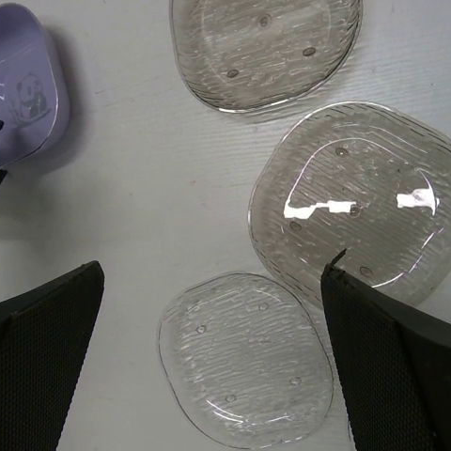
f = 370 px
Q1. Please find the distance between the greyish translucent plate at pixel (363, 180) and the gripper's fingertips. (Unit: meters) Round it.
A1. 0.17 meters

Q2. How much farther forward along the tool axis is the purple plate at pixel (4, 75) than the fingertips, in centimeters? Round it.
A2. 29 centimeters

